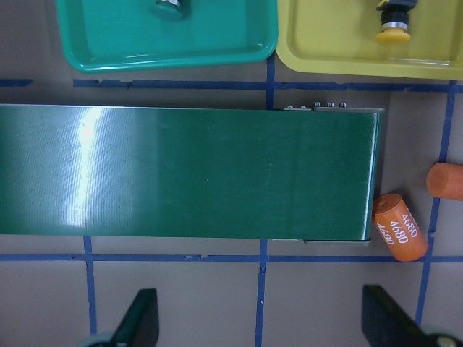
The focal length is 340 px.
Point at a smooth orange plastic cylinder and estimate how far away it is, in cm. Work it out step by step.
Pixel: (398, 228)
Edges: (379, 197), (416, 259)
Size in pixels = √((416 − 379)² + (259 − 197)²) = 72 px
True size ≈ 9.1 cm
Distance from the camera = focal length × true size ÷ size in pixels = 340 × 9.1 ÷ 72 = 43.0 cm
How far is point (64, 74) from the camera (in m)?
0.422
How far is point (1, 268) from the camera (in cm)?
47.6
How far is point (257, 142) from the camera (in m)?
0.371
